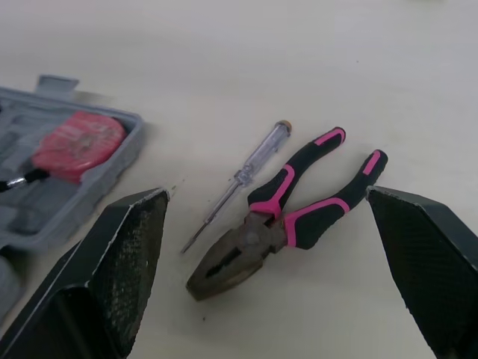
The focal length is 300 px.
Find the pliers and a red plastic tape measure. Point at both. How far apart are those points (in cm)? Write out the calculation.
Pliers: pixel (240, 252), depth ≈ 15.9 cm
Red plastic tape measure: pixel (87, 140), depth ≈ 22.0 cm
Offset in the image plane ≈ 13.4 cm
Depth offset = 22.0 - 15.9 = 6.1 cm
Total distance = √(offset in the image plane² + depth offset²) = √(13.4² + 6.1²) = 14.7 cm
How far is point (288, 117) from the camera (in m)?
0.261
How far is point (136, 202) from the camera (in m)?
0.076
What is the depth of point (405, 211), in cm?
7.8
